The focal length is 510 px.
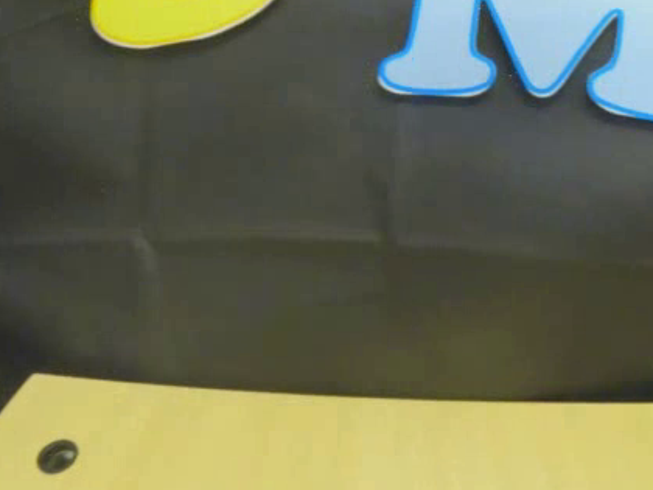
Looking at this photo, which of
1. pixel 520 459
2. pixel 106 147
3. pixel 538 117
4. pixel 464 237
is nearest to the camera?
pixel 520 459

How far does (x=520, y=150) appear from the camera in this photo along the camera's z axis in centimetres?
50.4

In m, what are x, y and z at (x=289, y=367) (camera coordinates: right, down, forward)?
(-0.053, 0.182, 0.640)

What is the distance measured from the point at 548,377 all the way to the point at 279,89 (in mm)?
525

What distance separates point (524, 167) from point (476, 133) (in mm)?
69

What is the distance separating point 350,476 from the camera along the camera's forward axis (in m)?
0.42

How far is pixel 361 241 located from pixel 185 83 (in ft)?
1.04

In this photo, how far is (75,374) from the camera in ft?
2.39

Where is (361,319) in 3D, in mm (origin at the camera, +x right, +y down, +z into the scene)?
(42, 104, 600)

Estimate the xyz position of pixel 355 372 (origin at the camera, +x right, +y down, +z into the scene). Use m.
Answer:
(0.034, 0.187, 0.621)

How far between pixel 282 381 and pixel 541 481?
0.38 m

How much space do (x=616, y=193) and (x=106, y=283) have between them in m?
0.68

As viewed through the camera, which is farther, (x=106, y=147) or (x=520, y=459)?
(x=106, y=147)

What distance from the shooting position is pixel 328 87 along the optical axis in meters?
0.54

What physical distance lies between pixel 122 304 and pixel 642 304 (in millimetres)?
702

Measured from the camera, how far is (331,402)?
0.54 meters

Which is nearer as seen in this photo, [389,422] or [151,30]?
[389,422]

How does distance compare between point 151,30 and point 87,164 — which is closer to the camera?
point 151,30

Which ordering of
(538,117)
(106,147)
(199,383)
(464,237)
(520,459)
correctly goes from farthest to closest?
(199,383) > (106,147) > (464,237) > (538,117) > (520,459)

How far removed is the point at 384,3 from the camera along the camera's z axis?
495 mm

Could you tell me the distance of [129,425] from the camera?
1.674 feet

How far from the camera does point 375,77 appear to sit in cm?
52.4

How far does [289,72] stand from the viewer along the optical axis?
540mm
